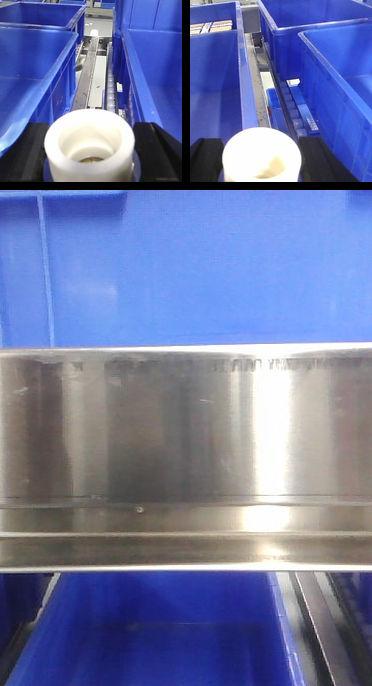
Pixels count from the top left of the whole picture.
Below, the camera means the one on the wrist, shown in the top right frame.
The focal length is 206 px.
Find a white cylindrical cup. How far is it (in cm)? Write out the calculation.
Position in the image: (261, 164)
Opposite edges: (222, 164), (301, 164)
Apparent size = 301 - 222 = 79 px
Actual size ≈ 3.3 cm
Depth = focal length · actual size / apparent size = 206 · 3.3 / 79 = 8.6 cm
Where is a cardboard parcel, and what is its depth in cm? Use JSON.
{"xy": [203, 28], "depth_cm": 88.4}
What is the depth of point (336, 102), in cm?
35.9
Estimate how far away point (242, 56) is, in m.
0.41
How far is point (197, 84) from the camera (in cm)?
60.8
